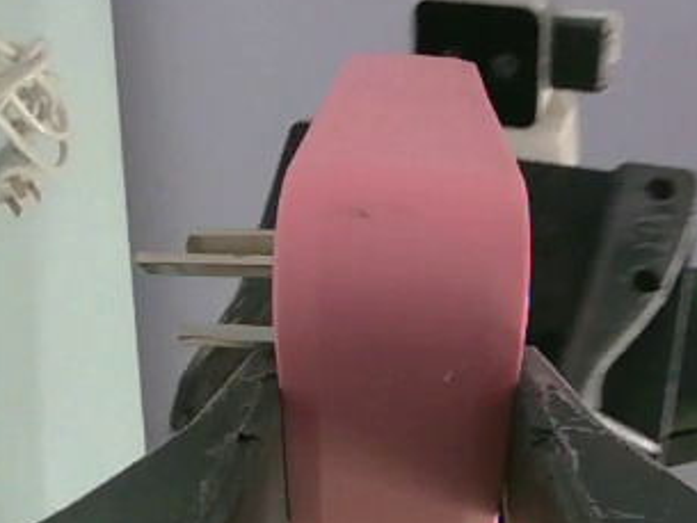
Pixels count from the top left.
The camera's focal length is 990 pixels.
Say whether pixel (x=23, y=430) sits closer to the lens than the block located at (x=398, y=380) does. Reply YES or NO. NO.
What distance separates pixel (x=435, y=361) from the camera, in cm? ~12.1 cm.
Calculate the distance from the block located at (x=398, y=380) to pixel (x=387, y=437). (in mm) ~9 mm.
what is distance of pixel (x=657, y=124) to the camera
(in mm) ~882 mm.
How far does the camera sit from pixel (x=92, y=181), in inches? ~32.9 in.
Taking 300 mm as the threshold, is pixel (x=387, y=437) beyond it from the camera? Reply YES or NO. NO.
